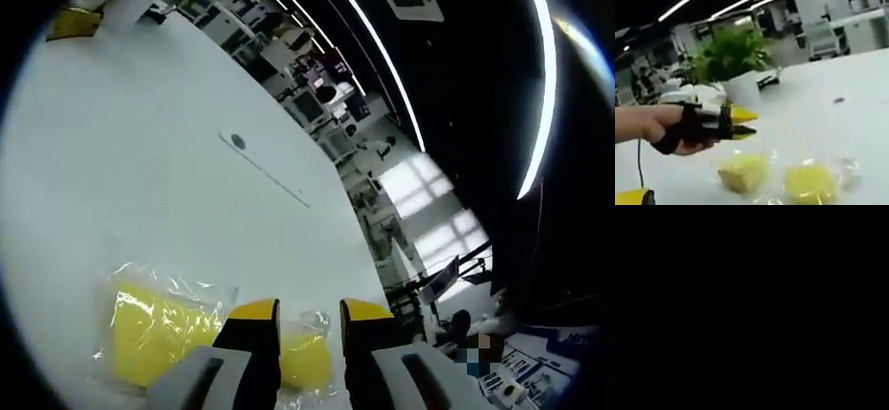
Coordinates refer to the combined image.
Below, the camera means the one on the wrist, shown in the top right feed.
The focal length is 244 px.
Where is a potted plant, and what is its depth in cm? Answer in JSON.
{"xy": [731, 59], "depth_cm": 91.5}
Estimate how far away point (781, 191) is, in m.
0.408
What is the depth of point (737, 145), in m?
0.659
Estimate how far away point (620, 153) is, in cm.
91.8
